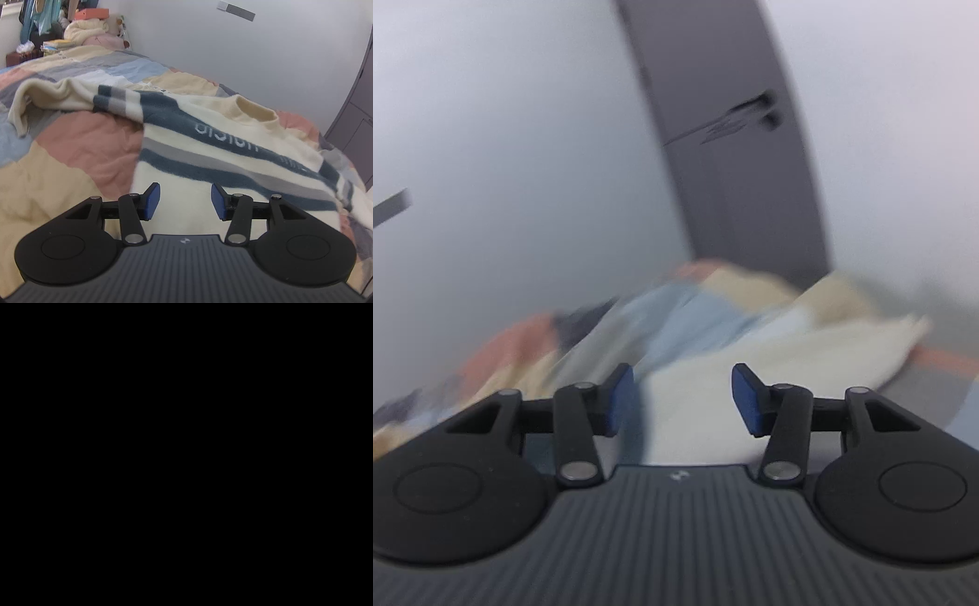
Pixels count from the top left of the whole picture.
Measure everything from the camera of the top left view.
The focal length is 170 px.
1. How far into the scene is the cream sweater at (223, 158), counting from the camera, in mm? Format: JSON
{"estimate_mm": 318}
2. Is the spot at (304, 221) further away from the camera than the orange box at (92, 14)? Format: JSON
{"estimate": false}
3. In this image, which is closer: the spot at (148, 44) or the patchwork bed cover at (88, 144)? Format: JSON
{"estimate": "patchwork bed cover at (88, 144)"}
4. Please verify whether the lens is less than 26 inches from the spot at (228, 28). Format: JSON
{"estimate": false}
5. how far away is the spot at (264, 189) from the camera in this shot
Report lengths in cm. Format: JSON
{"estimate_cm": 29.2}
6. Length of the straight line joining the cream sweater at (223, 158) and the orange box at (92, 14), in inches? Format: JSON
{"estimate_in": 76.9}
